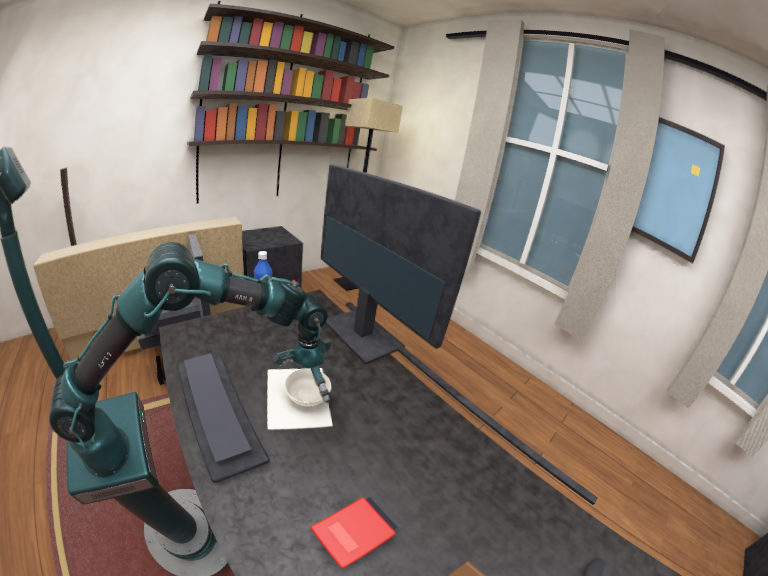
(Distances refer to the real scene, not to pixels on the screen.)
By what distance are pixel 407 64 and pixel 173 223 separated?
290.0cm

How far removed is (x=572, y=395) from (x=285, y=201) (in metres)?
3.216

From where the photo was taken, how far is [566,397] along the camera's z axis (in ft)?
6.716

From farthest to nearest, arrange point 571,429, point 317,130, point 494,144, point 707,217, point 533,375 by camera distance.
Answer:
point 317,130
point 533,375
point 494,144
point 571,429
point 707,217

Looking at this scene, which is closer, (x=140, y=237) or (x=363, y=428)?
(x=363, y=428)

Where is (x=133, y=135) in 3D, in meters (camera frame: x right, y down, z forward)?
(-2.005, -1.221, 1.527)

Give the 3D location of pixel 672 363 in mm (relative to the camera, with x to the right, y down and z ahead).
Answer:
(2069, 541, 1341)

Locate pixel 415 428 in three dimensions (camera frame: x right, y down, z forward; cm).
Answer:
(10.1, 45.0, 86.9)

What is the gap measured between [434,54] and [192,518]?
3929 mm

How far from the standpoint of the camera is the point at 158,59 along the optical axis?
1332 mm

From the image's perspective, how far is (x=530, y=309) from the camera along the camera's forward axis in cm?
225.8

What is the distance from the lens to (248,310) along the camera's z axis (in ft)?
4.179

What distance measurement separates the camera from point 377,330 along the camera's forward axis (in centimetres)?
128.7

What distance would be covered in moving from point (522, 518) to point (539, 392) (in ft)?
5.771

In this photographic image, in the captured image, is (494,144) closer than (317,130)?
Yes

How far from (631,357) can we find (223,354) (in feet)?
8.354

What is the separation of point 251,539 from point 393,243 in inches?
38.08

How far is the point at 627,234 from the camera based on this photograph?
1429mm

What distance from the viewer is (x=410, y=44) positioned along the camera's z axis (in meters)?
2.494

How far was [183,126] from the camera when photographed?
1.789 meters

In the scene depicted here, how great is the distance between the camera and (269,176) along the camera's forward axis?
8.345ft

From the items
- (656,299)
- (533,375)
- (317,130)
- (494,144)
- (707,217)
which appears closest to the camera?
(707,217)
